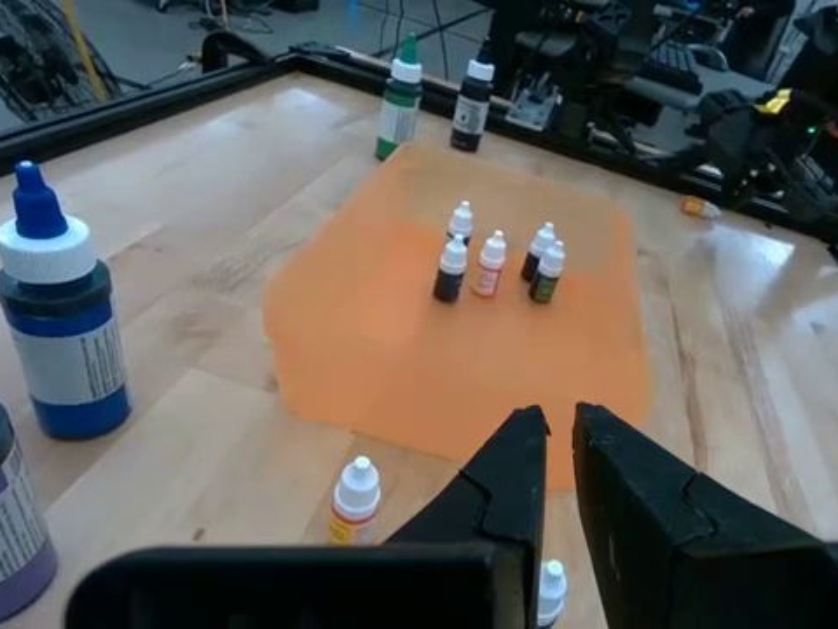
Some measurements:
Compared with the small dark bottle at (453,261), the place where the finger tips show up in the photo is lower.
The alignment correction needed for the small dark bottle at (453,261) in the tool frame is 4.4 centimetres to the left and 3.7 centimetres down.
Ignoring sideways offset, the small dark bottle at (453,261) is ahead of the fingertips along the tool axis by 27.4 centimetres.
